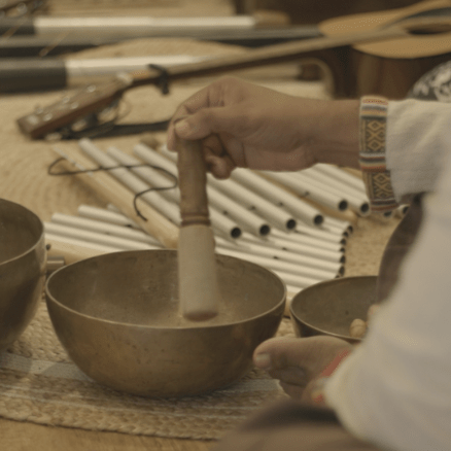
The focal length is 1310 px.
Prompt: depth of the embroidered shirt cuff
Reply in plain English.
Response: Measured from the camera, the embroidered shirt cuff is 126 cm away.

Prompt: What is the true length of the embroidered shirt cuff, not its size in pixels? Reply in plain English.
Response: The longest side of the embroidered shirt cuff is approximately 11 cm.

